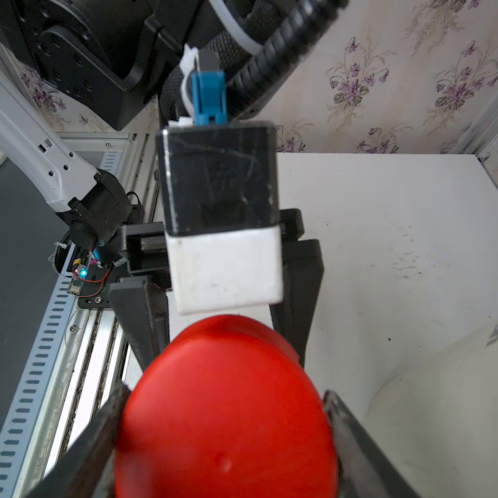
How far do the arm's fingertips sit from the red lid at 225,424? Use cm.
1.8
